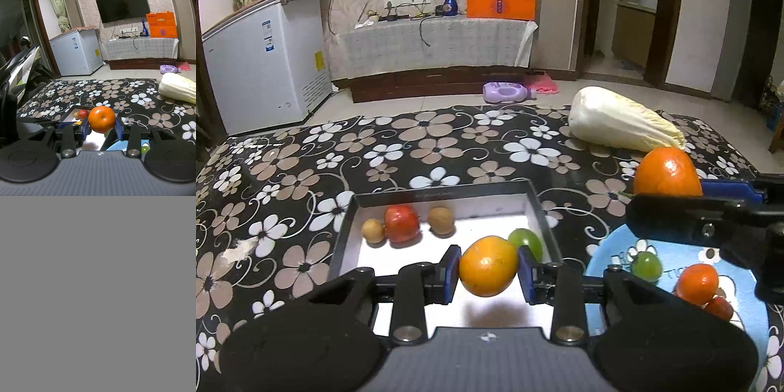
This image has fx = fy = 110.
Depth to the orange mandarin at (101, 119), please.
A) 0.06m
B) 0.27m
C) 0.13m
C
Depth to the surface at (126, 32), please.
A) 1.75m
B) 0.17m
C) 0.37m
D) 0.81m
A
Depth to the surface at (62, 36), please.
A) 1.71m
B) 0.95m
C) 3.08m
A
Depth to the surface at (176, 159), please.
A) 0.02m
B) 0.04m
B
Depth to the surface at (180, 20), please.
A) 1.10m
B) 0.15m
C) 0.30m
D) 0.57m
A
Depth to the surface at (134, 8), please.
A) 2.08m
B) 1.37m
B
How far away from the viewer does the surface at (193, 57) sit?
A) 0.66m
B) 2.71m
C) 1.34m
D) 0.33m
C
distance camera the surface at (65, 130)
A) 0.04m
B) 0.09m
B
